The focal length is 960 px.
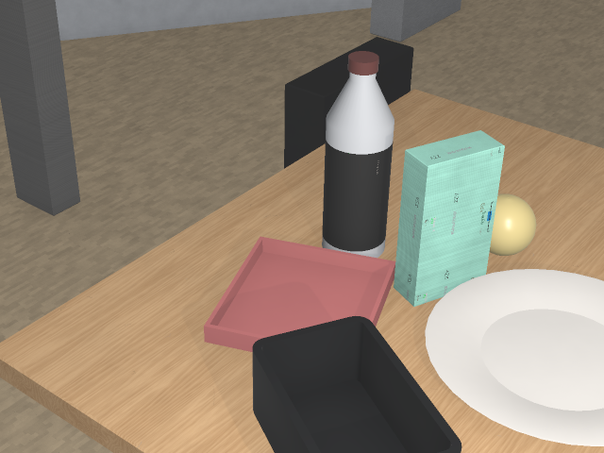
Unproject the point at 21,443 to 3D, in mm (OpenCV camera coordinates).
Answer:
(-544, 420, 1866)

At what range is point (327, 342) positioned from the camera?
836 mm

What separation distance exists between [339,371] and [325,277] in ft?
0.53

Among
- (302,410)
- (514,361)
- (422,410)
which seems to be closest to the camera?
(422,410)

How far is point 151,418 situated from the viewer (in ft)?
2.73

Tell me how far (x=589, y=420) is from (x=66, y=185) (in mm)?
1951

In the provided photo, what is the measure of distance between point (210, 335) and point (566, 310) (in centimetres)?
35.4

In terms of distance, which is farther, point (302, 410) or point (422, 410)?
point (302, 410)

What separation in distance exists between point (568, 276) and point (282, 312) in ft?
0.98

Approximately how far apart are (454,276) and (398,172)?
0.838ft

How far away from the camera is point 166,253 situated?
1.04m

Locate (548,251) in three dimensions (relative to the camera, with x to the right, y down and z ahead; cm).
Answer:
(27.0, 2.7, 105.8)

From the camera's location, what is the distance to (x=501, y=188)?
117.1 centimetres

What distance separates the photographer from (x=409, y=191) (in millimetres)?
921

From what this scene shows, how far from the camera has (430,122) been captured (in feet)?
4.33

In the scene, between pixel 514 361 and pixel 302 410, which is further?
pixel 514 361

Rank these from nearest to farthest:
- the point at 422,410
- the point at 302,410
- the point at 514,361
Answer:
1. the point at 422,410
2. the point at 302,410
3. the point at 514,361

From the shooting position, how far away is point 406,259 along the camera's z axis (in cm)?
95.8

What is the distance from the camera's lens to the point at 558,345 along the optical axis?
3.006 feet

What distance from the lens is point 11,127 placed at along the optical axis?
2.49 m

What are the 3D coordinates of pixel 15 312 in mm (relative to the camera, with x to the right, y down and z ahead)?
(-656, 198, 2207)

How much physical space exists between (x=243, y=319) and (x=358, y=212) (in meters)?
0.17
